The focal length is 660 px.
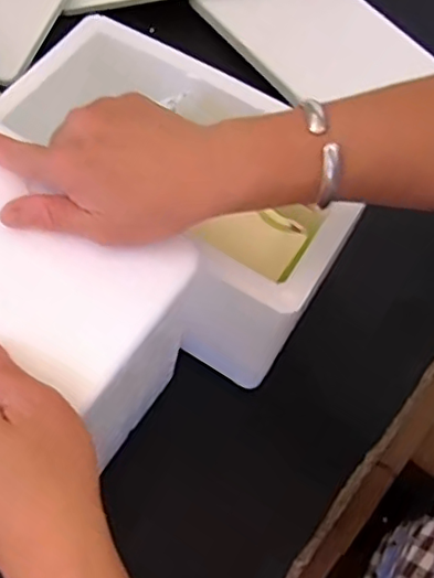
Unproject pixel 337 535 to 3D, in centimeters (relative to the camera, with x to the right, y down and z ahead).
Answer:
(8.5, 17.6, 49.7)

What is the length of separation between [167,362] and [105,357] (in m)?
0.14

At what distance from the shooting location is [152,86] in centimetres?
47.8

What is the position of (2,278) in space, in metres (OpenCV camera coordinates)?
(-0.122, -0.007, 0.364)

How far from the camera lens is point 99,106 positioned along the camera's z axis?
1.158 feet

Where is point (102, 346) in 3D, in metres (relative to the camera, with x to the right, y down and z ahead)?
(-0.064, 0.031, 0.359)

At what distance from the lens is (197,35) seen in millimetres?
703

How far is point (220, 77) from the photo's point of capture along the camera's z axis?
1.550 ft

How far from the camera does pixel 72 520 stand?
0.28 m

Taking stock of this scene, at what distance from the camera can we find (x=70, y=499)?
28.6 centimetres

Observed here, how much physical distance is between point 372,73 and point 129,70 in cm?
37.1

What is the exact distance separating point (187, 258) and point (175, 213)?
0.03 metres

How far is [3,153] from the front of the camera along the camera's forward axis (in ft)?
1.25

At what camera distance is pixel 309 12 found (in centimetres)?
71.0

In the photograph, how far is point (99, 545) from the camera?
0.936 ft
